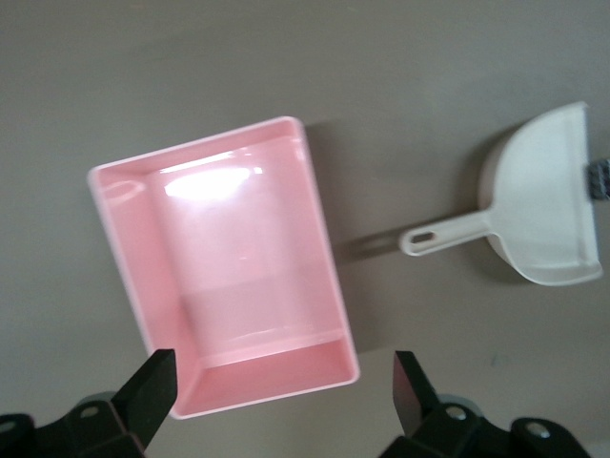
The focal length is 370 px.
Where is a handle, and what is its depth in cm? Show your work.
Position in the image: (433, 238)
Edge pixels: (442, 221), (449, 246)
Span in the image = sqrt((449 - 442)**2 + (246 - 221)**2) = 26 px
Actual span ~ 3.2 cm
Depth = focal length * actual span / span in the image = 370 * 3.2 / 26 = 45.5 cm
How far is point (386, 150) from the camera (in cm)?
49.6
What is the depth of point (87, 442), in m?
0.091
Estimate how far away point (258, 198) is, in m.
0.505
